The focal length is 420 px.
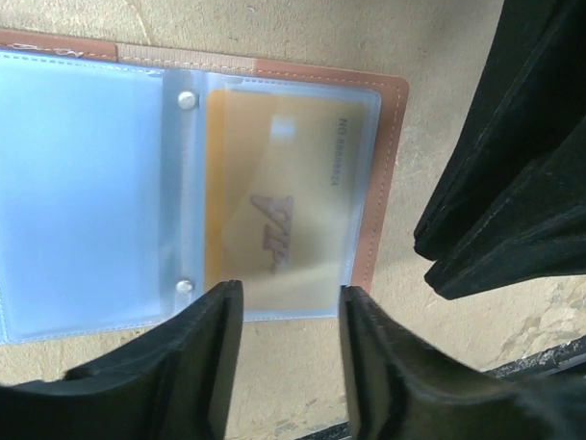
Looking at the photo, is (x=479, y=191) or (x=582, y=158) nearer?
(x=582, y=158)

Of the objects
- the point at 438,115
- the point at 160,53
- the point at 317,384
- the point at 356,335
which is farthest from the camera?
the point at 317,384

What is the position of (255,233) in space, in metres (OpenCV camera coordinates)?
(-0.015, 0.005, 0.170)

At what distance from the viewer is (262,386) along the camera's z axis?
206 mm

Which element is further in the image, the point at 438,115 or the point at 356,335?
the point at 438,115

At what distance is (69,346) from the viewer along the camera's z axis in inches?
6.79

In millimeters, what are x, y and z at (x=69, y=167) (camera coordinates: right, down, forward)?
(-76, -18, 144)

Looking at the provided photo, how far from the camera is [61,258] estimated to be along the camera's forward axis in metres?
0.156

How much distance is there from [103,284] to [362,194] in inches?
4.32

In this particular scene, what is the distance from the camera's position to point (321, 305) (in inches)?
7.30

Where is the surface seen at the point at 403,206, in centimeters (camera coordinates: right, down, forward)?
(4.9, -0.6, 18.2)

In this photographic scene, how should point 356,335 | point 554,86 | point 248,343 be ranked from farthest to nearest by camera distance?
point 248,343 → point 356,335 → point 554,86

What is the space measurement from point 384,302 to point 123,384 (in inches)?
6.20

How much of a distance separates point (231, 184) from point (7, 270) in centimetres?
8.6

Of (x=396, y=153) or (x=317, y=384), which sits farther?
(x=317, y=384)

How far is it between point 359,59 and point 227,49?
0.158 feet

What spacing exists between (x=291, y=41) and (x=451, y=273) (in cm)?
9.5

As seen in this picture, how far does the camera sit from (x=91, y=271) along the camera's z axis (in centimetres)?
16.1

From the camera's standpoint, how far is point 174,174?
0.154 metres

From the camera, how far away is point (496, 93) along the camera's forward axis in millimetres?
91

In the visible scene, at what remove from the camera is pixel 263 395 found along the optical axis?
20.8cm

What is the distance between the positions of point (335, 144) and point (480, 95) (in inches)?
2.86

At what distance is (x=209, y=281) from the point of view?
0.174m
